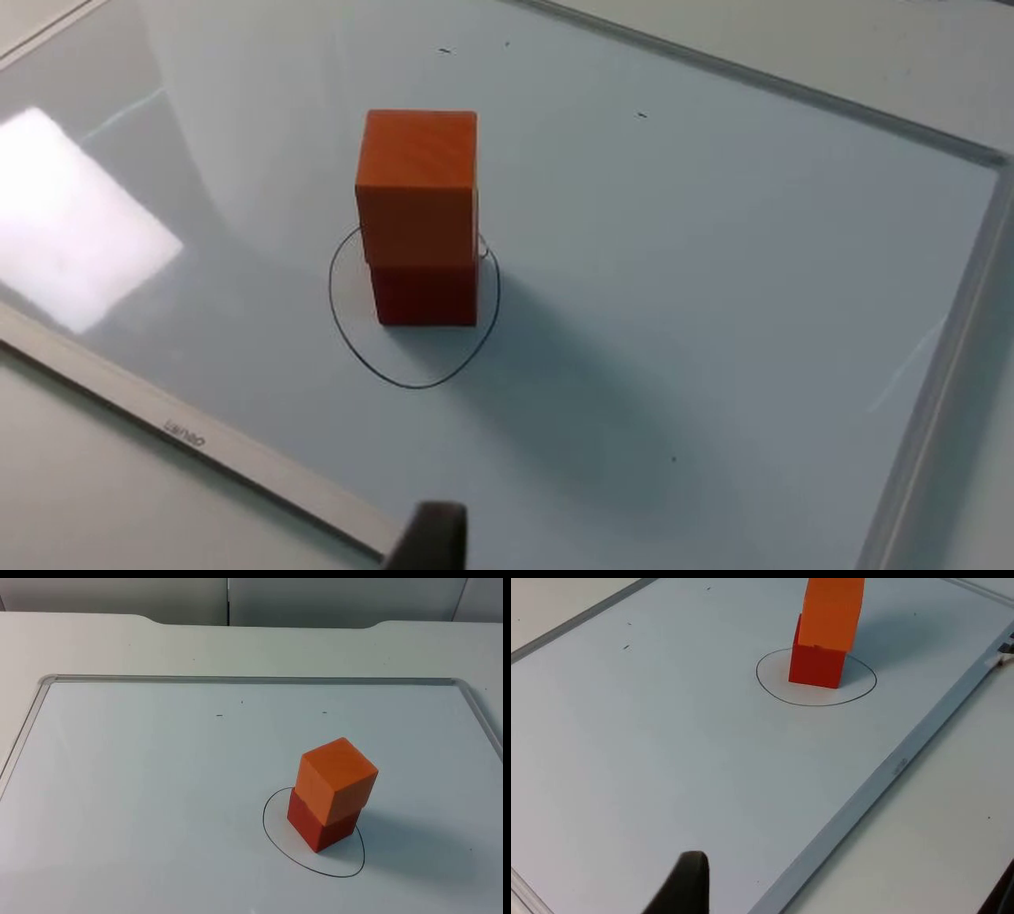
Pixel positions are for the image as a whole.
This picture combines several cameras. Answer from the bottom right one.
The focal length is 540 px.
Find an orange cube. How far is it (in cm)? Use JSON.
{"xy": [833, 608], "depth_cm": 46.7}
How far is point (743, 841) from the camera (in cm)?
42.9
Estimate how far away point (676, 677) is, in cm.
55.3
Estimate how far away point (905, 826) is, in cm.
43.9
